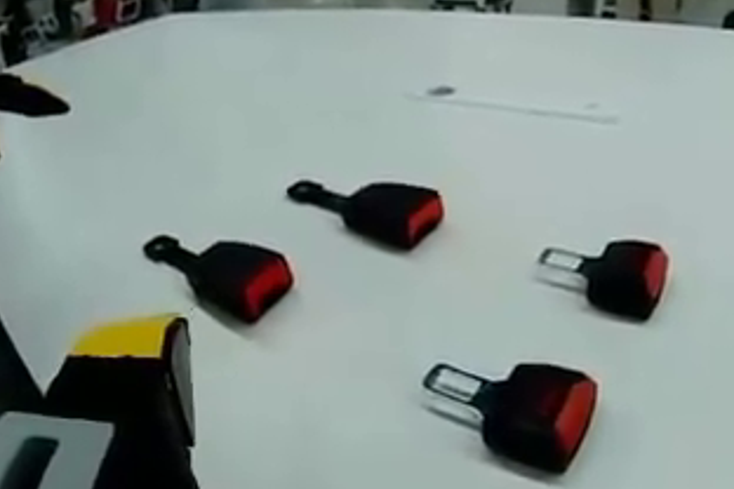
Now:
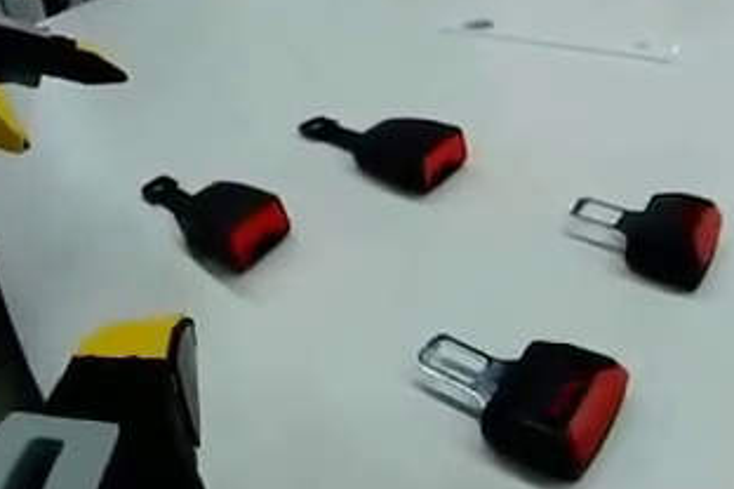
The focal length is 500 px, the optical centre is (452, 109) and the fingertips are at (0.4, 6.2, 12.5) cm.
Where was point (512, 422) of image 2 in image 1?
[508, 428]
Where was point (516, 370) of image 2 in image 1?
[506, 388]
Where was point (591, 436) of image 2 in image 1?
[572, 434]
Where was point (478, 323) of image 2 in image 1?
[469, 353]
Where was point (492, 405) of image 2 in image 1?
[490, 417]
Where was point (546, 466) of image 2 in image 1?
[539, 462]
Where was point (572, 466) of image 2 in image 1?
[559, 460]
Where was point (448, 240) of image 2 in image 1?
[433, 289]
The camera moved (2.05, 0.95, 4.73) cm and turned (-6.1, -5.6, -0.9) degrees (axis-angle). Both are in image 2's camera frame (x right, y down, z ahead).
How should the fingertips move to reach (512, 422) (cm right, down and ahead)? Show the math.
In image 1: (508, 428)
Lens distortion: too large to triangulate
Depth by eye ~ 15.5 cm
Right of the camera ~ 2.2 cm
Down from the camera ~ 11.4 cm
From the fingertips = (right, down, depth) - fingertips = (2.2, 11.4, 15.5) - (0.4, 6.2, 12.5) = (1.8, 5.2, 3.0) cm
Between the fingers? no
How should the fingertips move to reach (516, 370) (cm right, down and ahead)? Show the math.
In image 1: (506, 388)
Lens distortion: too large to triangulate
Depth by eye ~ 17.6 cm
Right of the camera ~ 2.5 cm
Down from the camera ~ 10.3 cm
From the fingertips = (right, down, depth) - fingertips = (2.5, 10.3, 17.6) - (0.4, 6.2, 12.5) = (2.1, 4.1, 5.1) cm
Between the fingers? no
